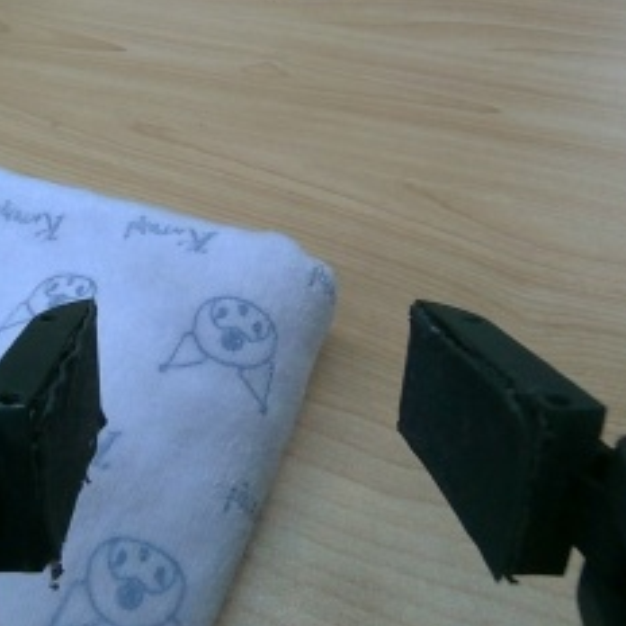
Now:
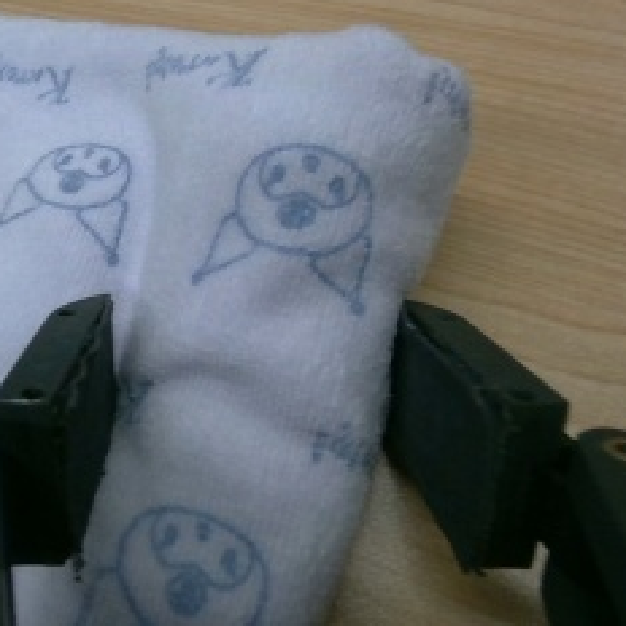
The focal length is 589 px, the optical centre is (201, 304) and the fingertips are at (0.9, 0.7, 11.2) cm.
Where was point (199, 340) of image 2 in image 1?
[162, 414]
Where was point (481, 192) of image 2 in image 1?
[344, 333]
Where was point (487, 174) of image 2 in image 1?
[348, 320]
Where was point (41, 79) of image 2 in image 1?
[39, 221]
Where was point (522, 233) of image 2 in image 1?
[366, 363]
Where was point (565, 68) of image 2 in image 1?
[406, 251]
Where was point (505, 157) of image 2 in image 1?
[360, 309]
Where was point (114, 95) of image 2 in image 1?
[95, 239]
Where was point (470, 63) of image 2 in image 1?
[345, 239]
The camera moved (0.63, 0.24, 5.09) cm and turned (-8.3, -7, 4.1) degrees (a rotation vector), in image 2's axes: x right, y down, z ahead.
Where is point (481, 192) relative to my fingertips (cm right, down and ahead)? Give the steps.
Same point in image 1: (344, 333)
Lens distortion: small
Without the rotation = (344, 333) rotated by (8.3, 7, -4.1) degrees = (423, 233)
Shift in x = 423 − 481 = -58 px
Pixels from centre = 423 − 201 = 222 px
Depth = (focal length × move right − pixels from centre × move ahead) ÷ shift = (589 × 0.63 − 222 × 5.09) ÷ (-58) = (371.07 − 1129.98) ÷ (-58) = -758.91 ÷ (-58) = 13.1 cm
Right of the camera = (x − centre x) × depth ÷ focal length = (481 − 201) × 13.1 ÷ 589 = 6.2 cm
Down from the camera = (y − centre y) × depth ÷ focal length = (192 − 304) × 13.1 ÷ 589 = -2.5 cm
From the fingertips = (right, down, depth) − fingertips = (6.2, -2.5, 13.1) − (0.9, 0.7, 11.2) = (5.3, -3.2, 1.9) cm
Between the fingers? no
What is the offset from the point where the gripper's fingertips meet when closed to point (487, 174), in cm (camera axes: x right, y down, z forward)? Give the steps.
Same point in image 1: (348, 320)
Lens distortion: small
Without the rotation = (348, 320) rotated by (8.3, 7, -4.1) degrees = (427, 219)
Shift in x = 427 − 487 = -60 px
Pixels from centre = 427 − 201 = 226 px
Depth = (focal length × move right − pixels from centre × move ahead) ÷ shift = (589 × 0.63 − 226 × 5.09) ÷ (-60) = (371.07 − 1150.34) ÷ (-60) = -779.27 ÷ (-60) = 13.0 cm
Right of the camera = (x − centre x) × depth ÷ focal length = (487 − 201) × 13.0 ÷ 589 = 6.3 cm
Down from the camera = (y − centre y) × depth ÷ focal length = (174 − 304) × 13.0 ÷ 589 = -2.9 cm
From the fingertips = (right, down, depth) − fingertips = (6.3, -2.9, 13.0) − (0.9, 0.7, 11.2) = (5.4, -3.6, 1.8) cm
Between the fingers? no
